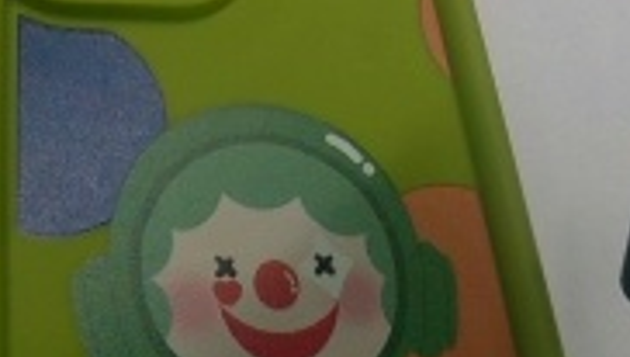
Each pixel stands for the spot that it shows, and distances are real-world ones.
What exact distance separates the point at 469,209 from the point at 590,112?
0.043m

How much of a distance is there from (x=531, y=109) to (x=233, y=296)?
0.220ft

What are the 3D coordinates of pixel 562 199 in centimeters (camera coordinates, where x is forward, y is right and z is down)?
(13.0, 3.9, 0.3)

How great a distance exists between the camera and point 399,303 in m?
0.100

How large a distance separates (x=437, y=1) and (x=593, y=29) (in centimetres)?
4.1

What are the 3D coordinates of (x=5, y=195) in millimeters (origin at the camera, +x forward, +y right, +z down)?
(87, -38, 2)

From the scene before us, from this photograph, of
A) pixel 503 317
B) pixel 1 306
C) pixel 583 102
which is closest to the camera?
pixel 1 306

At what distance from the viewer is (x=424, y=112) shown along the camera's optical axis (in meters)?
0.111

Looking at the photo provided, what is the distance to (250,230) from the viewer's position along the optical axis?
0.096 metres

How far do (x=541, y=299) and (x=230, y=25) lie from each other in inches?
2.19

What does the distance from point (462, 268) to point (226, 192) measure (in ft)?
0.108

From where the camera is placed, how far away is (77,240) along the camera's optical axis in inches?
3.50

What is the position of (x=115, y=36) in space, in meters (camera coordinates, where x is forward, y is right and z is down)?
(0.099, -0.027, -0.020)

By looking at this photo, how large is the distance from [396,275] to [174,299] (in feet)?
0.096

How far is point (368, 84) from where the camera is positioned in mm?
110

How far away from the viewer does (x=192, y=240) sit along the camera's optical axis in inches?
3.67

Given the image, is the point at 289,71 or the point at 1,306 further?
the point at 289,71

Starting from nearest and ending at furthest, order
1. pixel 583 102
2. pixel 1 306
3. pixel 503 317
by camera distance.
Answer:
pixel 1 306 → pixel 503 317 → pixel 583 102

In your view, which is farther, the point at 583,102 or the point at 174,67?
the point at 583,102

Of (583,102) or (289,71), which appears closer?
(289,71)

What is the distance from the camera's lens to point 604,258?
0.129 m

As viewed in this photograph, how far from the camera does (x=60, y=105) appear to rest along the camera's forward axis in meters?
0.093

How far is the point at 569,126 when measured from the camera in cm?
13.6
